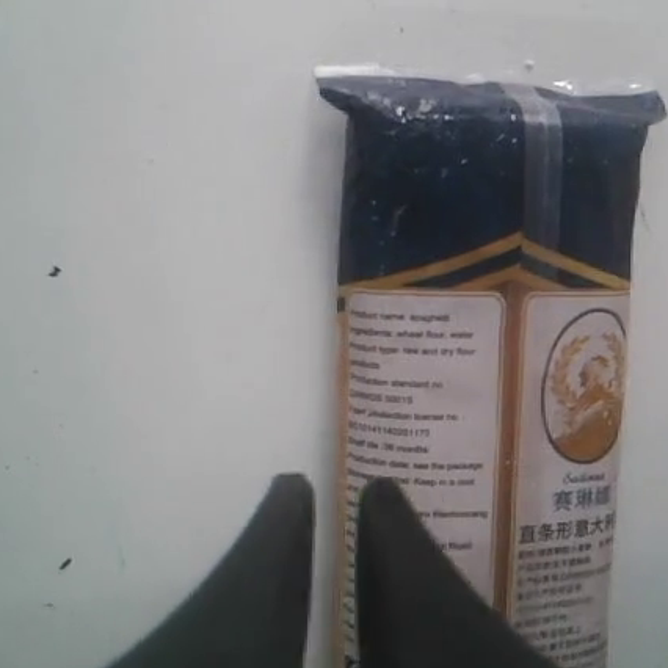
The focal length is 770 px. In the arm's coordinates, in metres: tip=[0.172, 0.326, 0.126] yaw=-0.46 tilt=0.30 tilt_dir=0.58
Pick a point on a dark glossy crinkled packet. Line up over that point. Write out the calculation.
Dark glossy crinkled packet: at (490, 199)
Where the gripper would land: (273, 411)
Error right in the image ≈ 0.051 m
Error up in the image ≈ 0.061 m
Image right, in the arm's axes = (cos(yaw), sin(yaw)) = (cos(-0.46), sin(-0.46)) = (0.896, -0.444)
Image up, in the arm's axes = (-sin(yaw), cos(yaw)) = (0.444, 0.896)
Move = error right * image right + error up * image up = 0.051 * (0.896, -0.444) + 0.061 * (0.444, 0.896) = (0.073, 0.032) m
New position = tip + move = (0.172, 0.326) + (0.073, 0.032) = (0.245, 0.358) m
Distance to move = sqrt(0.073^2 + 0.032^2) = 0.080 m
Lined up before moving (within 0.02 m)? 0.080 >= 0.02, so no
